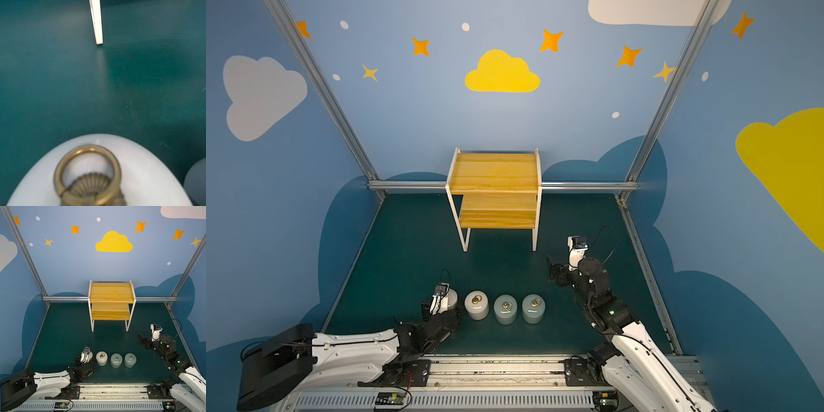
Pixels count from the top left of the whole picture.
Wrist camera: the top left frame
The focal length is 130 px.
The lateral and vertical move bringing the gripper in line with the white shelf legs at x=95, y=9 is 0.007 meters to the left and 0.108 meters up.
In the gripper's forward direction, the gap from the tips to the white shelf legs at x=95, y=9 measures 0.170 meters.
